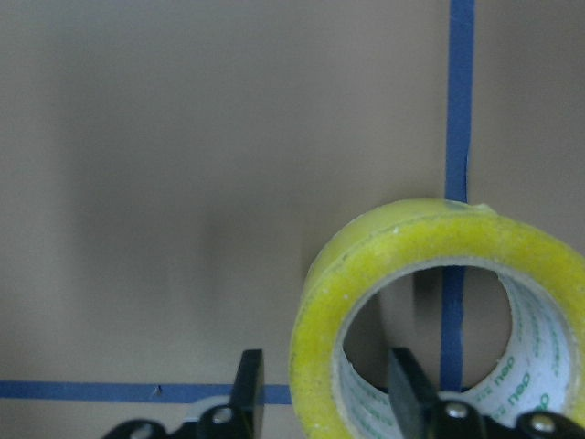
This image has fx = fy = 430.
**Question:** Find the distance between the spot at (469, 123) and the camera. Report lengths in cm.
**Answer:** 18.0 centimeters

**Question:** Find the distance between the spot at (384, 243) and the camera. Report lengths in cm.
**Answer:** 14.3 centimeters

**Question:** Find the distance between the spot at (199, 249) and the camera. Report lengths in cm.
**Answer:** 19.7 centimeters

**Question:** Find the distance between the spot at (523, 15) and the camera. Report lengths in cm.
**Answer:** 17.2 centimeters

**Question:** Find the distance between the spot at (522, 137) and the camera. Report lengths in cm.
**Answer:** 17.9 centimeters

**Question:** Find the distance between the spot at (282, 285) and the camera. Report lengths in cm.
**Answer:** 19.6 centimeters

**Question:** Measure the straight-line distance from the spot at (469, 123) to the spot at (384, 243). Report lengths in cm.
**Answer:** 7.5 centimeters

